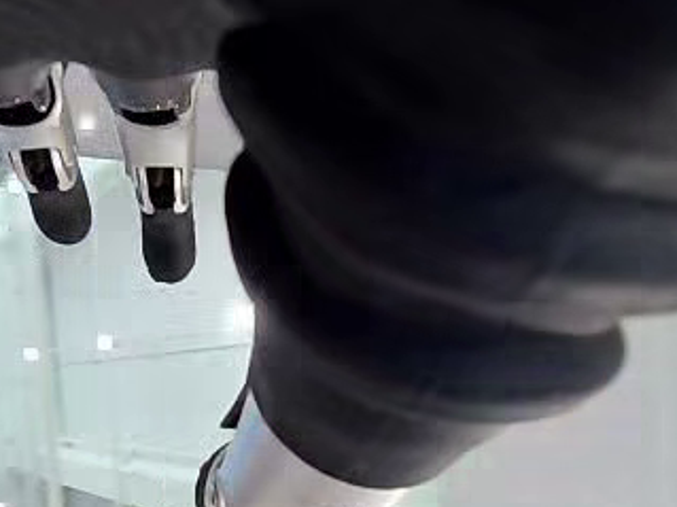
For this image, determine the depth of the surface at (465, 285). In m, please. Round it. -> 0.08 m.
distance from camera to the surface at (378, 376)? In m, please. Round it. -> 0.11 m.
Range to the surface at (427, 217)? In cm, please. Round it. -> 7 cm.
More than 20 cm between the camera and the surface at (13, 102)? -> No.
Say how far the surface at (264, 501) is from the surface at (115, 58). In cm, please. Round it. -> 13 cm.
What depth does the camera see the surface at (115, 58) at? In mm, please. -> 99 mm.
